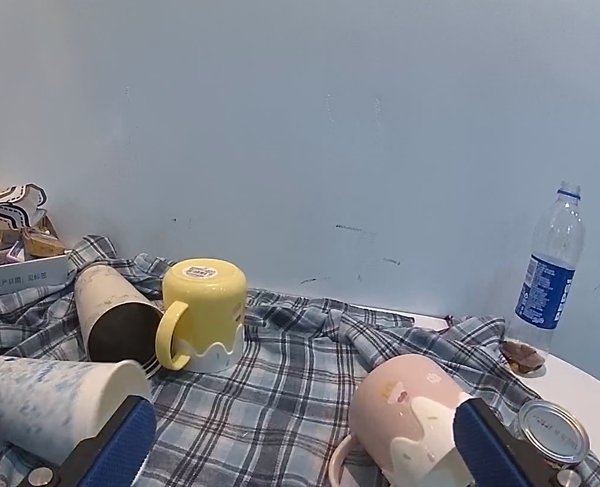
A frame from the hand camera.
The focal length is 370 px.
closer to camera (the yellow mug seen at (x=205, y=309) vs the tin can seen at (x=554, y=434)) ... tin can
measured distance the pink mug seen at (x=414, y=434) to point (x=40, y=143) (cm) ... 69.8
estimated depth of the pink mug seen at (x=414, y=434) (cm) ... 18.6
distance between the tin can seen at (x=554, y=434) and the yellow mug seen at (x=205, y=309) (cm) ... 29.9
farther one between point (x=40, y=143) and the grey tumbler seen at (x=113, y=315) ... point (x=40, y=143)
